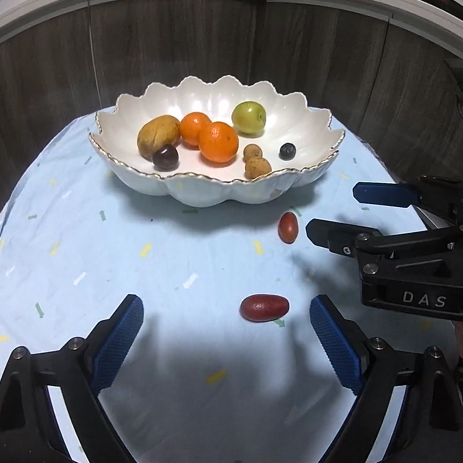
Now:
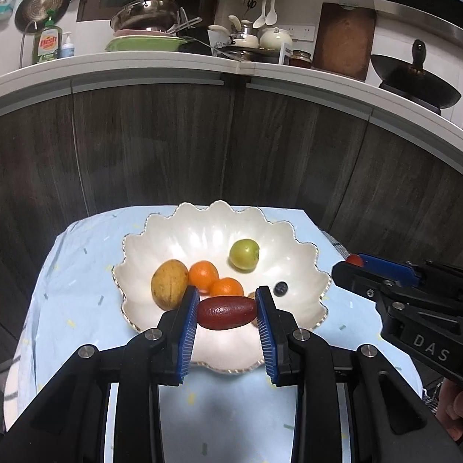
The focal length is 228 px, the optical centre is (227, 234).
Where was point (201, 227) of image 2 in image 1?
[206, 96]
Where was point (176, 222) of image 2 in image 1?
[177, 90]
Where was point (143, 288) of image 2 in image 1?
[129, 139]
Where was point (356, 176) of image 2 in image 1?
[382, 75]
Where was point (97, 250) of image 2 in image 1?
hidden
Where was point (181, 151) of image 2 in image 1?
[201, 57]
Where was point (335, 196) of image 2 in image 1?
[361, 97]
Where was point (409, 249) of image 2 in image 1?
[444, 163]
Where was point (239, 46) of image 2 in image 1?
out of view
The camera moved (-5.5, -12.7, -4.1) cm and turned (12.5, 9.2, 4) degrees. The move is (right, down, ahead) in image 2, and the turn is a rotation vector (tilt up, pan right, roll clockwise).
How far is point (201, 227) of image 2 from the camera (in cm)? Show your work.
Match in image 1: (206, 96)
Lens distortion: too large to triangulate
Depth by eye: about 38.7 cm
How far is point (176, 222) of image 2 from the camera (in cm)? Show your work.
Match in image 1: (177, 90)
Lens distortion: too large to triangulate
Depth by eye: about 36.9 cm
